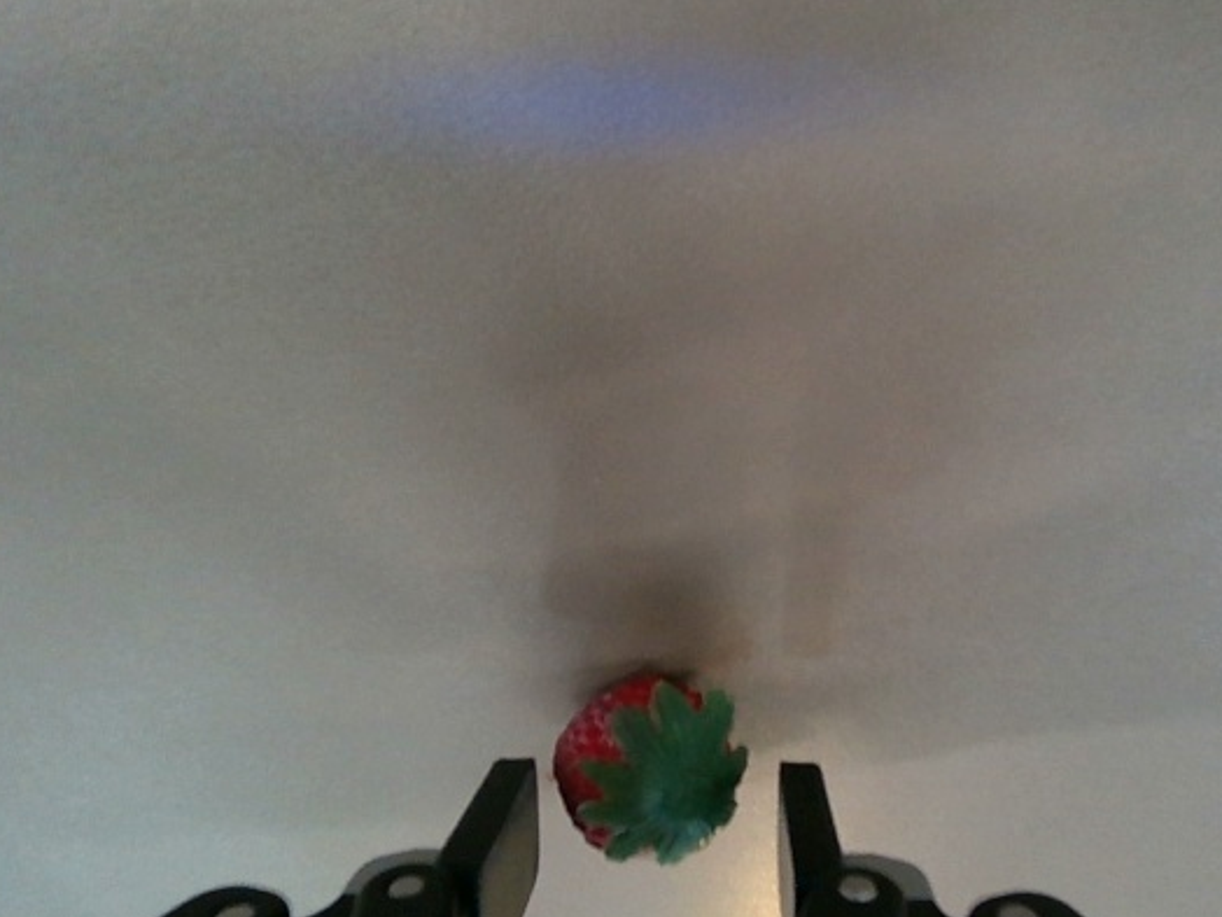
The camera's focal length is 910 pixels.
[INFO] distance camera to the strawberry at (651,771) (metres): 0.144
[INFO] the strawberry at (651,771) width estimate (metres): 0.030
